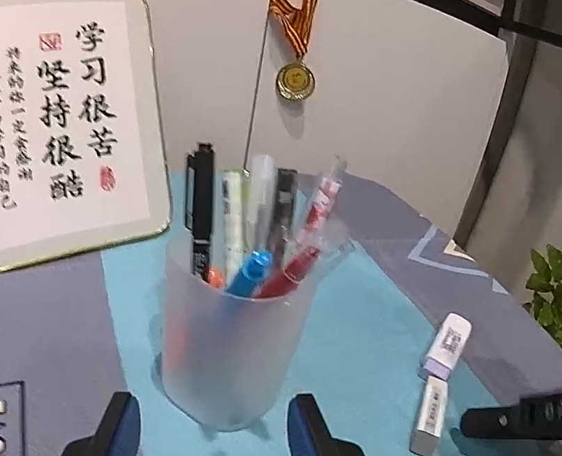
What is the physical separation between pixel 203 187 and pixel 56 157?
0.179 metres

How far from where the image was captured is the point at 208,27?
1.967 ft

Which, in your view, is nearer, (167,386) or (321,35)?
(167,386)

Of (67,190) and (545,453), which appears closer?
(545,453)

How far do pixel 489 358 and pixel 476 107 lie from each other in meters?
0.667

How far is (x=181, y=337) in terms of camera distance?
0.194m

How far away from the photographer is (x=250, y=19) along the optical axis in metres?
0.613

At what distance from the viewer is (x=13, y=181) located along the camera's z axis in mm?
287

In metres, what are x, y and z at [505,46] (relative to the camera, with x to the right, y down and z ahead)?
(0.486, -0.402, 0.769)

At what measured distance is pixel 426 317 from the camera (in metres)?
0.352

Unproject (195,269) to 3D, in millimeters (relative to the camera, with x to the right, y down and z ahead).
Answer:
(-43, 21, 211)

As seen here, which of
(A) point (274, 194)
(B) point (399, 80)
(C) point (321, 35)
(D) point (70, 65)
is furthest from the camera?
(B) point (399, 80)

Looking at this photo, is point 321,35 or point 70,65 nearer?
point 70,65

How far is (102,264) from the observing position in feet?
1.056

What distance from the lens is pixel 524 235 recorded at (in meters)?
0.879

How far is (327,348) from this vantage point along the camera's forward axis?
11.46 inches

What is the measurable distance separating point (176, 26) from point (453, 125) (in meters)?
0.566

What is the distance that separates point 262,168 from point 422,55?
2.119 feet

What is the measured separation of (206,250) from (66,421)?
121mm

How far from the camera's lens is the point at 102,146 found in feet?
1.098

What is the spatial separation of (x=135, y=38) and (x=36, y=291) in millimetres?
238

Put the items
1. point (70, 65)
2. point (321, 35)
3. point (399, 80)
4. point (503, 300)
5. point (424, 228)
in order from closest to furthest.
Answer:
point (70, 65) → point (503, 300) → point (424, 228) → point (321, 35) → point (399, 80)

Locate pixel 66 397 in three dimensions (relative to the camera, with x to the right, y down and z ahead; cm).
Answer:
(-11.9, 9.3, 20.4)
